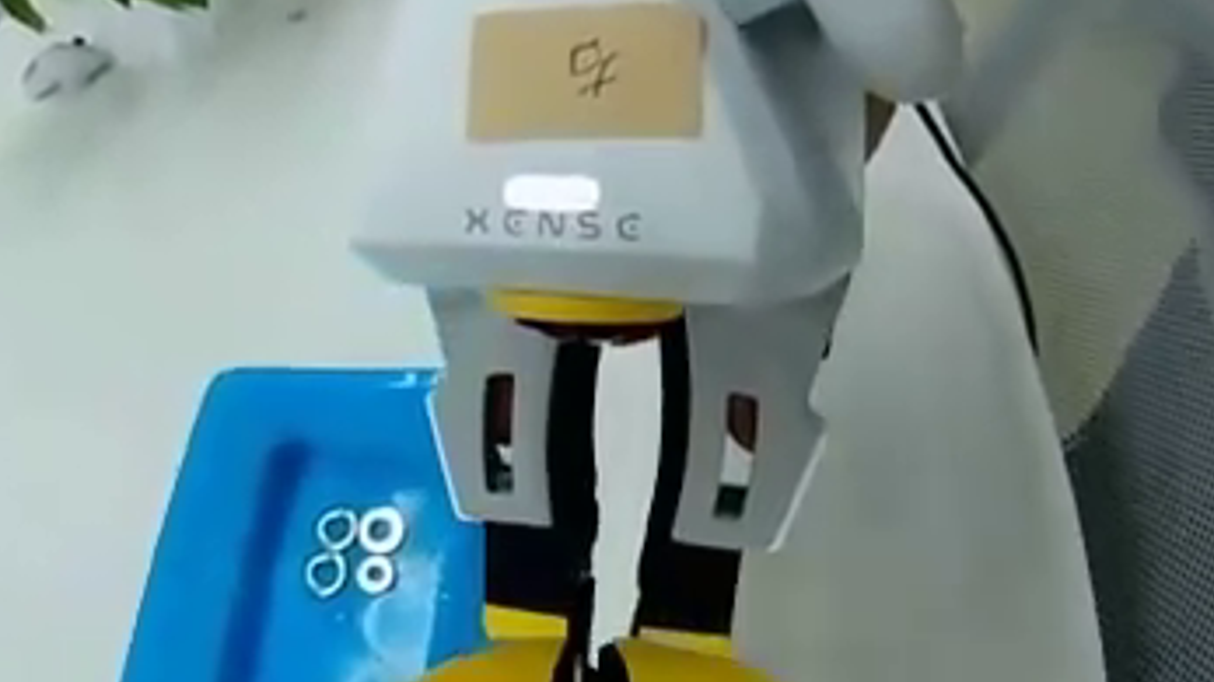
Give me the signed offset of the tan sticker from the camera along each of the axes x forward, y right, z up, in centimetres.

(7.6, -0.3, 2.5)

